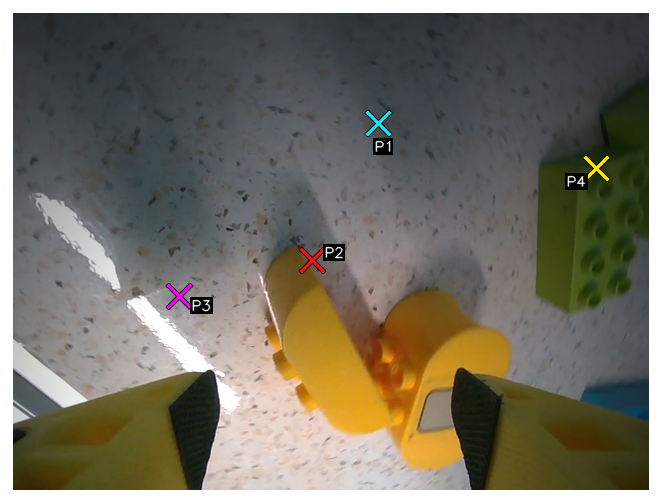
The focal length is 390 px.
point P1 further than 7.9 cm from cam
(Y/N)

Y

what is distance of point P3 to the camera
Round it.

13 cm

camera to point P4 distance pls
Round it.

14 cm

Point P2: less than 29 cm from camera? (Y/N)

Y

